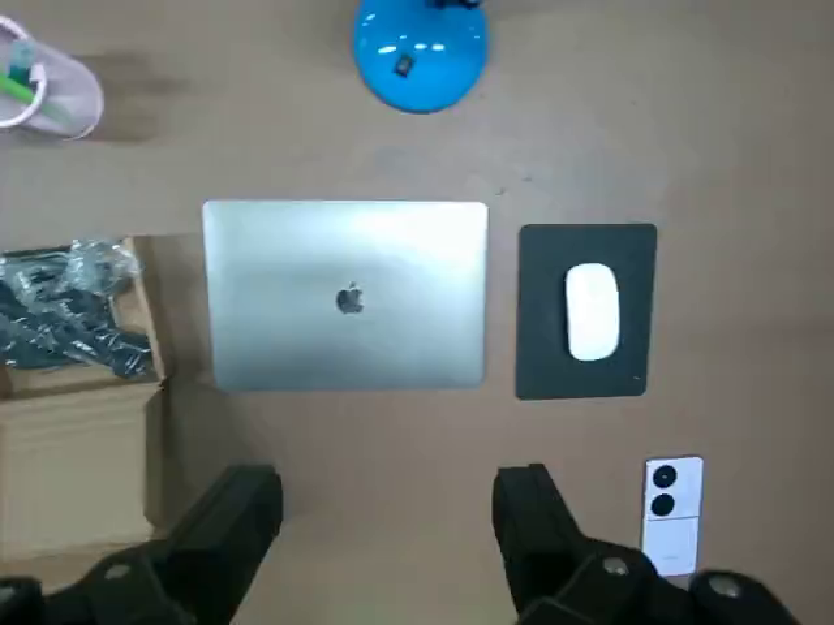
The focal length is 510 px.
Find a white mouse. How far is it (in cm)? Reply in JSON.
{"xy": [590, 309], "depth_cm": 56.6}
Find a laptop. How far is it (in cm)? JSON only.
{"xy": [347, 296], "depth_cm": 56.6}
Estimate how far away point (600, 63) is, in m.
0.540
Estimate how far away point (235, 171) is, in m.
0.536
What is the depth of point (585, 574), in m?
0.088
